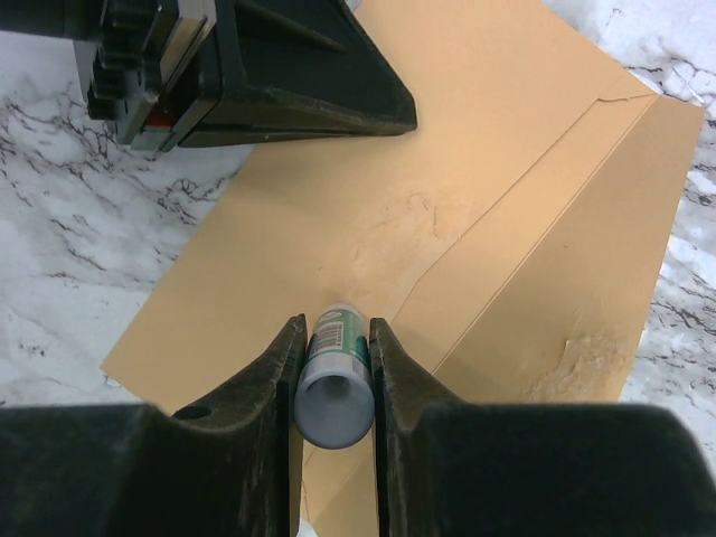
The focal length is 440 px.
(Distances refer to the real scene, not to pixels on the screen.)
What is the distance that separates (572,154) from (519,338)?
2.91 inches

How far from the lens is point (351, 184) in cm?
17.2

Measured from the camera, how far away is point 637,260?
0.558 feet

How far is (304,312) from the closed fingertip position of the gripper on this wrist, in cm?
3.3

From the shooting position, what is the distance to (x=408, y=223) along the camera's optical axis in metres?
0.172

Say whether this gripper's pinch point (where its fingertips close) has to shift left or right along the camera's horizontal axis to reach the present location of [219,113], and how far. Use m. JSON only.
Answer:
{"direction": "left", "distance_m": 0.031}

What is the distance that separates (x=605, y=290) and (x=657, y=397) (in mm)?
49

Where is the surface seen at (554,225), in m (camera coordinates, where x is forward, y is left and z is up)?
(0.170, -0.075, 0.018)

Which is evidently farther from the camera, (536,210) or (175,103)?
(536,210)

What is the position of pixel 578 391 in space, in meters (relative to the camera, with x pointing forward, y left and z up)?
(0.175, -0.087, -0.048)

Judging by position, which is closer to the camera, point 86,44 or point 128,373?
point 86,44

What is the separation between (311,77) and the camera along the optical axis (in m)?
0.130

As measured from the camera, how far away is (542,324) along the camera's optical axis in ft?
0.569

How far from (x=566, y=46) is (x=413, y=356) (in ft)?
0.434

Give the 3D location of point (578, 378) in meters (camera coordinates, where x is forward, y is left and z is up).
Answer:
(0.175, -0.087, -0.043)

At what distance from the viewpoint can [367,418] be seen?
4.07 inches

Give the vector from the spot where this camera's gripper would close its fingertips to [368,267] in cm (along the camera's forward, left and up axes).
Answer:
(2.5, -0.9, 2.1)

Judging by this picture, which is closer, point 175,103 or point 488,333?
point 175,103

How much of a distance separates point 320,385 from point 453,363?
0.084 m

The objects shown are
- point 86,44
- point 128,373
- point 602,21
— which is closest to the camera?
point 86,44

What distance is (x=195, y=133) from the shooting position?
0.423 feet

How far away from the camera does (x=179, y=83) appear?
0.107 m

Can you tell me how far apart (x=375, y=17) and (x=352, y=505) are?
19.6 centimetres

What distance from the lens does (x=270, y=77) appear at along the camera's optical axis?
0.121 m

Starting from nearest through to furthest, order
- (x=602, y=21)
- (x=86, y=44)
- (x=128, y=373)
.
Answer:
(x=86, y=44) → (x=602, y=21) → (x=128, y=373)

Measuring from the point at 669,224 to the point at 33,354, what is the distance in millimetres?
267

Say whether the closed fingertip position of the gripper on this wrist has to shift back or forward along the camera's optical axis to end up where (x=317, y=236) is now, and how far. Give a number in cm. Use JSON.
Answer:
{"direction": "forward", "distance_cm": 2.5}
